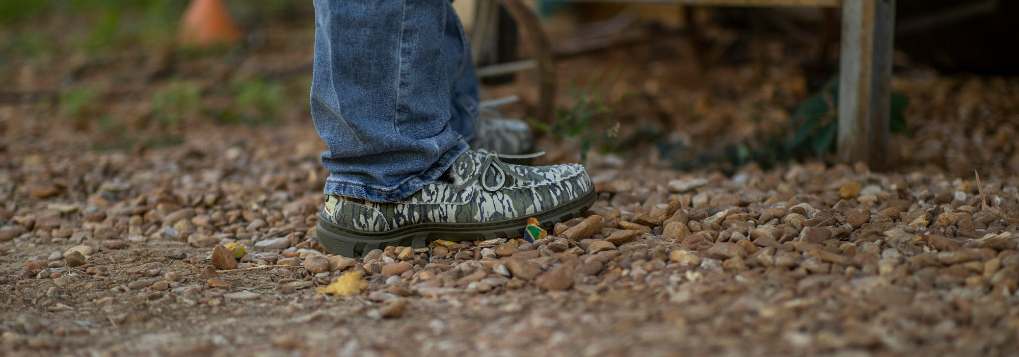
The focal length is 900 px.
Please estimate the real-world length of the camouflage shoe near (x=458, y=205), taking its longest visible dimension. Roughly is fine.
about 29 cm
What's the camera depth reading for the camouflage shoe near (x=458, y=205)? Roughly is fine.
about 96 cm
Give me the range from the camera to the jeans cuff near (x=399, y=189). Roughly is fine.
about 94 cm
Could you tell me how far apart the lug outsole near (x=442, y=230) and the camouflage shoe near (x=458, y=205) really are? Roughly is fine.
about 3 cm
What's the biggest dimension of the lug outsole near (x=442, y=230)? Roughly is fine.
about 29 cm
